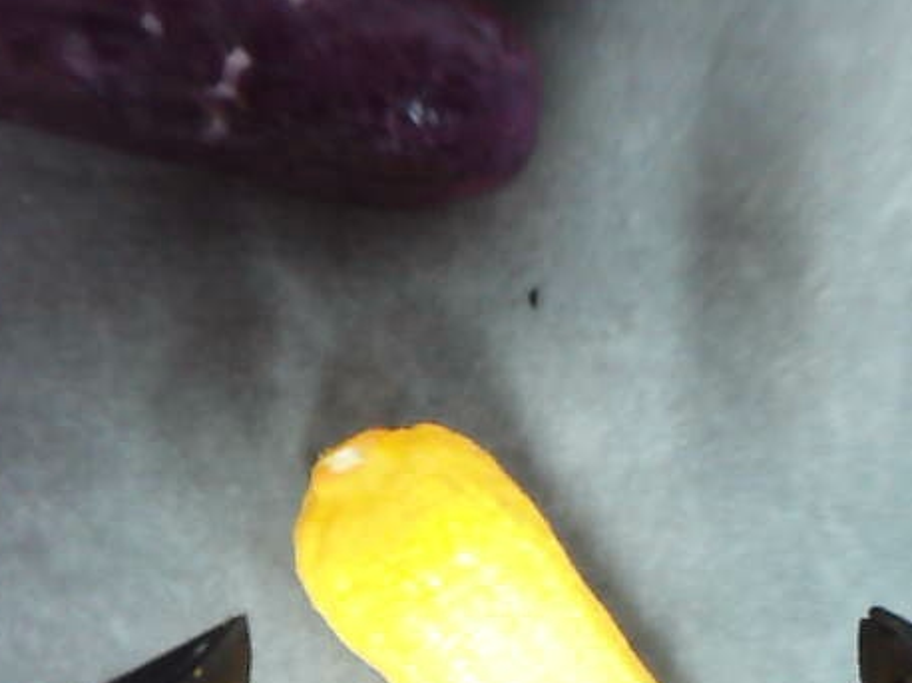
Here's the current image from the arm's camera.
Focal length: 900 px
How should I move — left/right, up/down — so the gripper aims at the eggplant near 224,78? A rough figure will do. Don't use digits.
Five centimetres left, eight centimetres up

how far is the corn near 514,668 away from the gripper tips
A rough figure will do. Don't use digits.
Three centimetres

